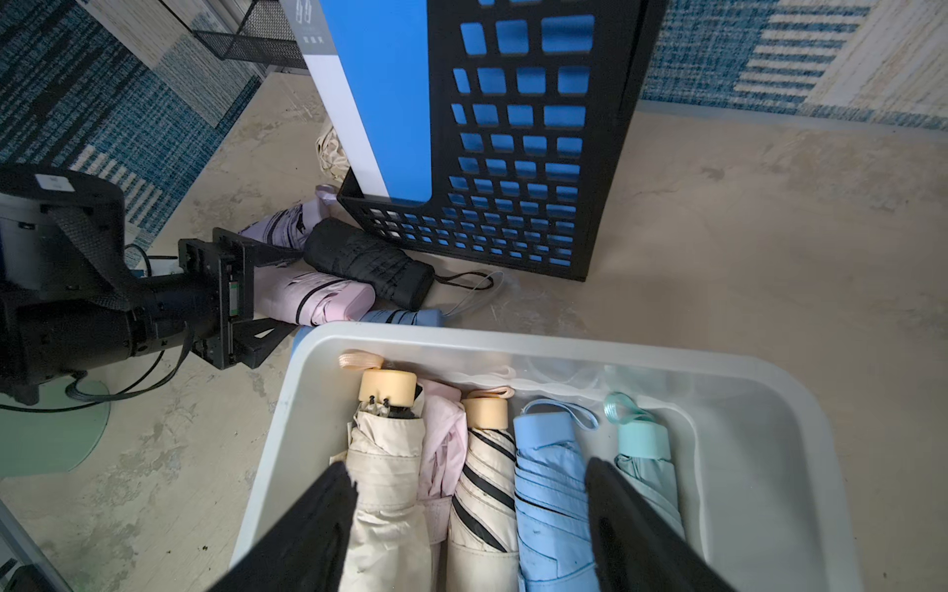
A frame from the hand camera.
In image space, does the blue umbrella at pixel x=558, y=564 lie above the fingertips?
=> No.
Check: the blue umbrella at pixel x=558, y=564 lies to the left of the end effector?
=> No.
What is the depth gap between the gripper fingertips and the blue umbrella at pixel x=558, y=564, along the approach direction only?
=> Something like 6.2 centimetres.
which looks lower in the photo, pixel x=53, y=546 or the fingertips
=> Pixel x=53, y=546 is lower in the photo.
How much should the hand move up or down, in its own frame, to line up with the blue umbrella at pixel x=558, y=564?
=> Should be 16.4 centimetres down.
